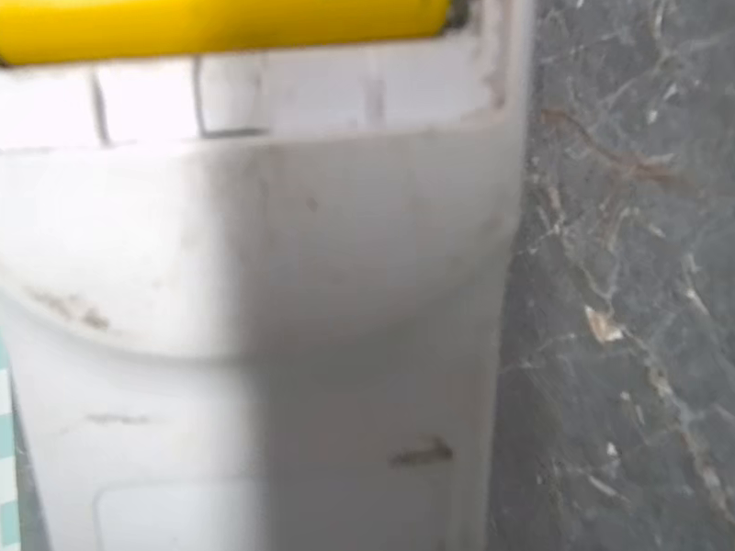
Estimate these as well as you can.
Is the white remote control at 247,299 less than 6 in away from where the picture was taken? (Y/N)
Y.
is the surface at 551,287 nearer to camera compared to the surface at 318,295
(Y/N)
N.
depth of the surface at 405,418
I need it in inches. Digits only.
3
What's the range from the camera to the surface at 207,254, in inches? Digits only.
2
What's the distance to the surface at 330,440 from the camera position, in inches? Digits only.
3
Estimate the true distance between the surface at 330,440 and the surface at 415,206. I need it in inches. Digits only.
1
